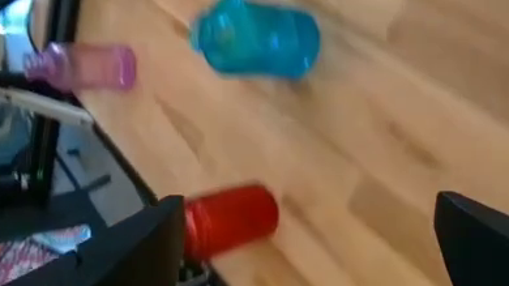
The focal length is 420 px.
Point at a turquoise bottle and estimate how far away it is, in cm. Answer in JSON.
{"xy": [255, 35], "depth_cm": 31.6}
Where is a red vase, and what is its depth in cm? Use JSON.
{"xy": [234, 214], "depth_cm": 38.9}
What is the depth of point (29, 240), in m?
2.200
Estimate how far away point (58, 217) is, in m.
2.366
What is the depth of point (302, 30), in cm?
35.5
